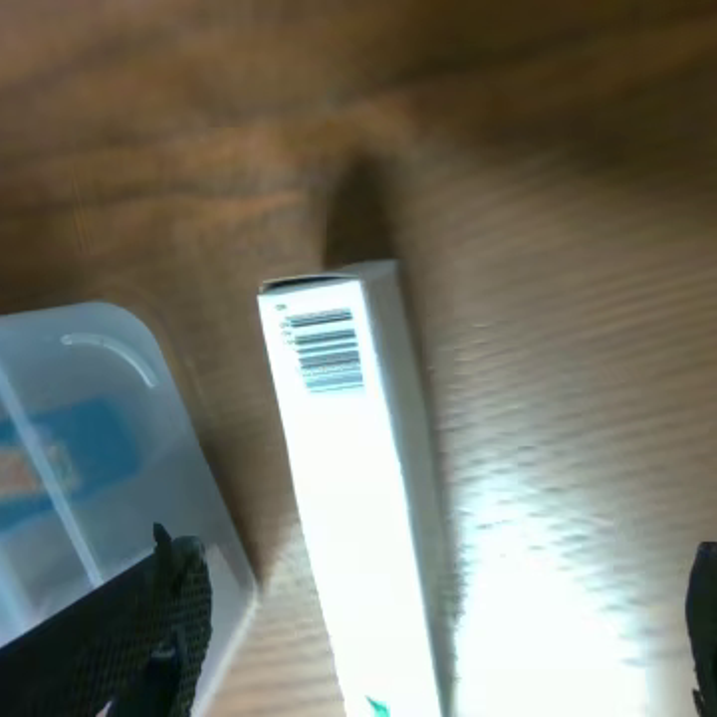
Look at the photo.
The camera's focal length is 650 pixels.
Panning which way, left or right, would be a mistake if you want the container at column 8, row 455 centred in the shot? -> Right
After the wrist spins the camera 360 degrees about its viewing axis, where does the container at column 8, row 455 appear, left or right? -> Left
